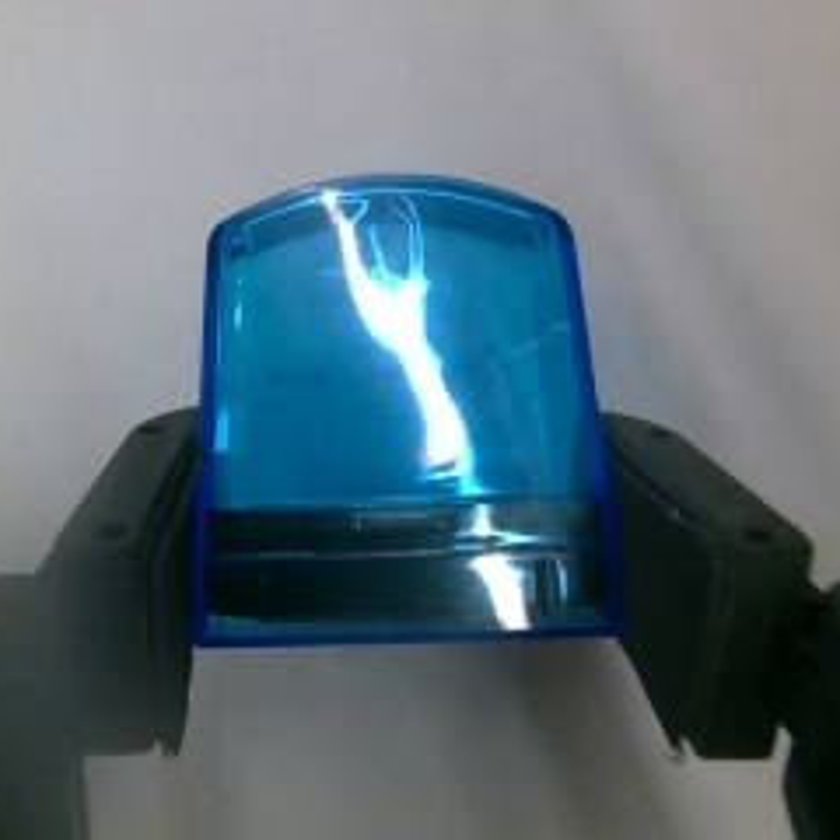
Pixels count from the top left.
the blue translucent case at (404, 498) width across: 4.4cm.
